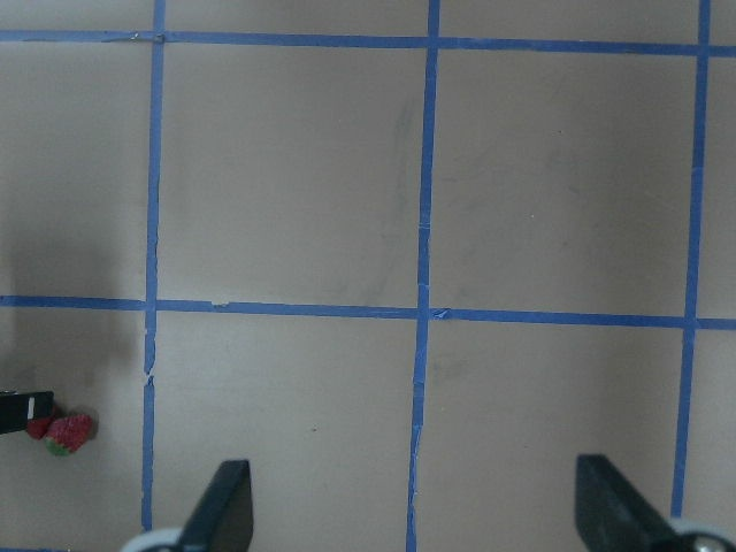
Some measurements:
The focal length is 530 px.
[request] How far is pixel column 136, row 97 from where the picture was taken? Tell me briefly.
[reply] Around 472 millimeters.
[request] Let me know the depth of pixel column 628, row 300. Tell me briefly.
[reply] Roughly 474 millimeters.
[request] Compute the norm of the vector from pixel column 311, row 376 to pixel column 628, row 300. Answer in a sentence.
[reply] My estimate is 291 millimeters.
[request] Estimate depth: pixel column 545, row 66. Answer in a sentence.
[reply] Its depth is about 465 millimeters.
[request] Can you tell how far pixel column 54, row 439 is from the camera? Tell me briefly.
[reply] Roughly 458 millimeters from the viewpoint.
